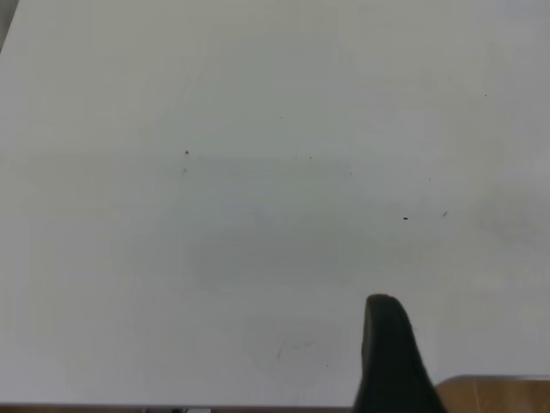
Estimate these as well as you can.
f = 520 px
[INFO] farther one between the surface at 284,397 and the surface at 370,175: surface at 370,175
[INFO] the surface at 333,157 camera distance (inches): 19.3
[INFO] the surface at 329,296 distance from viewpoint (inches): 16.9
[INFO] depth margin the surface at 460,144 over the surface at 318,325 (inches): 3.0
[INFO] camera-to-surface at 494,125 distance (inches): 19.8
